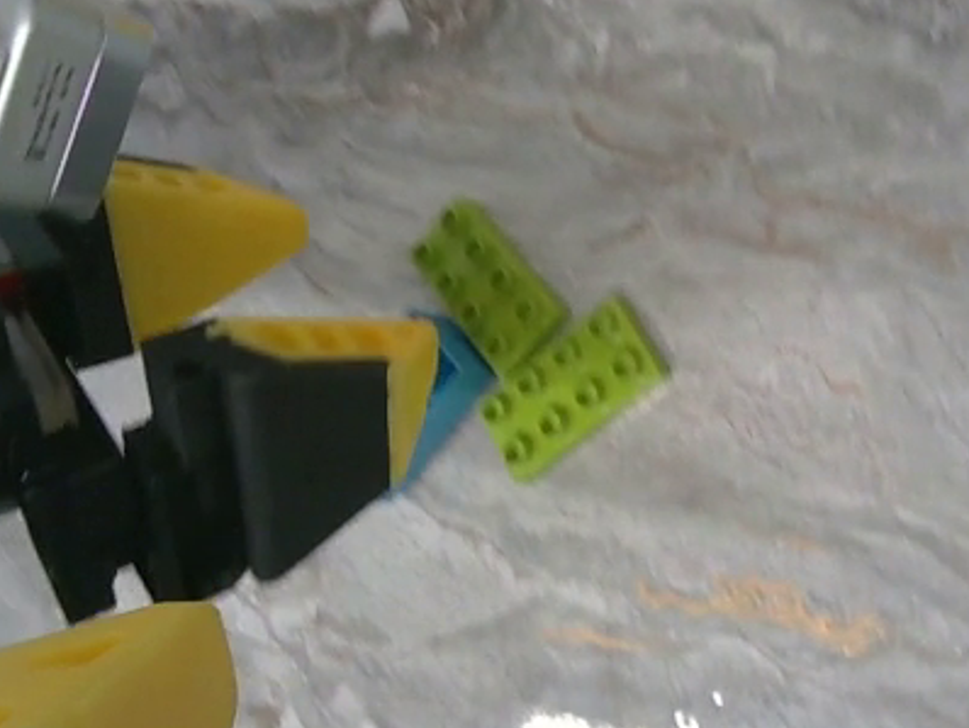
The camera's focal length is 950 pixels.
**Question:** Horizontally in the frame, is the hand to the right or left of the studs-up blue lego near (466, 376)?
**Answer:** right

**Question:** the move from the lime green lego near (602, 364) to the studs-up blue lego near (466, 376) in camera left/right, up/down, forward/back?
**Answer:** 4.6 centimetres left, 0.5 centimetres down, 1.2 centimetres forward

